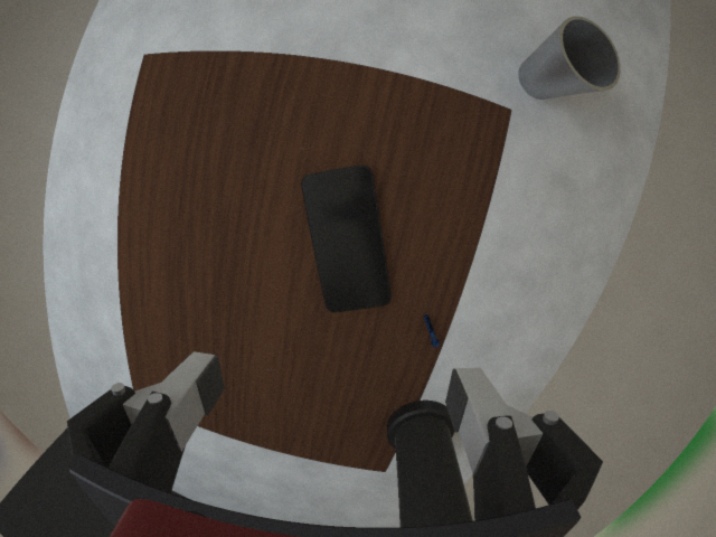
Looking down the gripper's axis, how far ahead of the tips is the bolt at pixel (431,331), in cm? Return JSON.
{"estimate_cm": 21.2}

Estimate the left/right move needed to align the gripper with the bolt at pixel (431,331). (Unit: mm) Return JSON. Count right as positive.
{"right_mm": 83}

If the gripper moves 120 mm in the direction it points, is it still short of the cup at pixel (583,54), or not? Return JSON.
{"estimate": true}

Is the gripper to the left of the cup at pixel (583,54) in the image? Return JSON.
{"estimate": true}

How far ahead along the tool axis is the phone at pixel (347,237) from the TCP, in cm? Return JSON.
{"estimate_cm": 21.2}

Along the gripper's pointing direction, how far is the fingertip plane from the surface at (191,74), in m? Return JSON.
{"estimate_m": 0.221}

